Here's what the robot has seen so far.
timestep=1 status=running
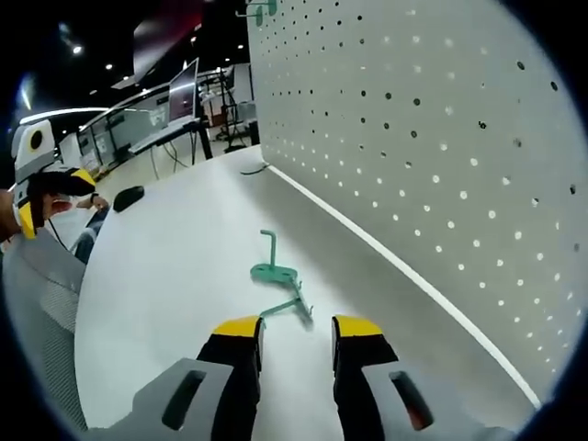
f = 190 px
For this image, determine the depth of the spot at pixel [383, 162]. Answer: Roughly 14.8cm from the viewpoint.
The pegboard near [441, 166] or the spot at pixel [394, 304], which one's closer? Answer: The pegboard near [441, 166] is in front.
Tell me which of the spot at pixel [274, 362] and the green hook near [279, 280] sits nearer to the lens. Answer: Going with the spot at pixel [274, 362].
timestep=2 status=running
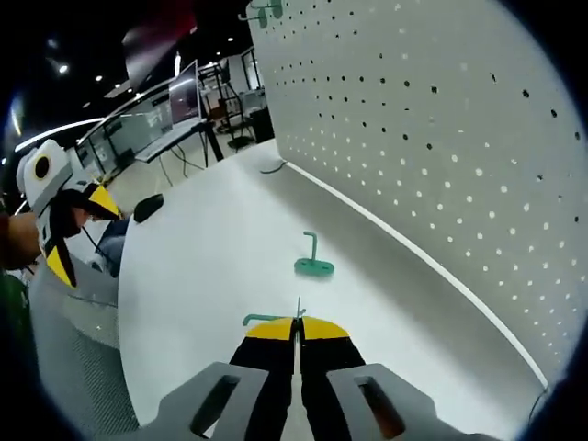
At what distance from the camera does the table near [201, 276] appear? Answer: 23.0cm from the camera.
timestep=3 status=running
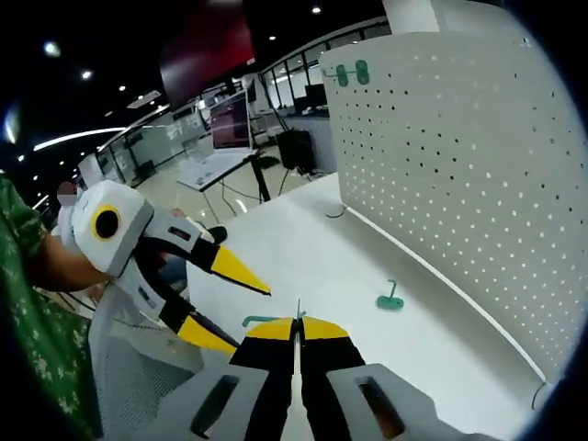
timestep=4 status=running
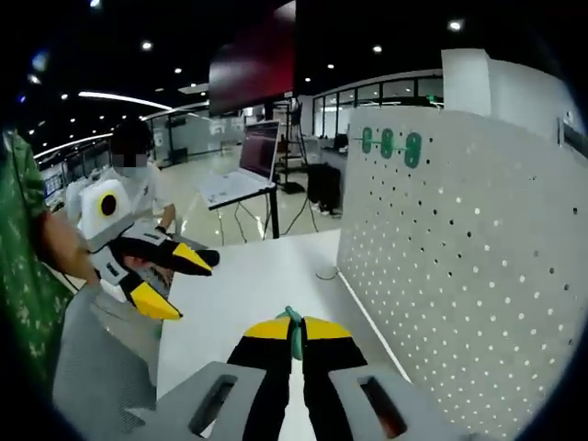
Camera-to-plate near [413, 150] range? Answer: It's roughly 19.2cm from the lens.
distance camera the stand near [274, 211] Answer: Roughly 92.2cm from the viewpoint.
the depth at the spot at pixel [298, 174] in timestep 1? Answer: Close to 29.0cm.
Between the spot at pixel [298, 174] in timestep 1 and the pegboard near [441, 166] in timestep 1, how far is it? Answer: Roughly 21.5cm in a straight line.
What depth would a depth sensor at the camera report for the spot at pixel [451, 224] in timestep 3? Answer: 21.7cm from the camera.
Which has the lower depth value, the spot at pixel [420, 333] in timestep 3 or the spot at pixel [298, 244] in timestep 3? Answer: The spot at pixel [420, 333] in timestep 3 sits closer.
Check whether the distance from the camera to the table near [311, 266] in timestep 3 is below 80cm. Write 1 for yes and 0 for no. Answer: 1
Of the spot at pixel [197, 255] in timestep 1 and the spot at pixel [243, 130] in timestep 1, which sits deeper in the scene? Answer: It's the spot at pixel [243, 130] in timestep 1.
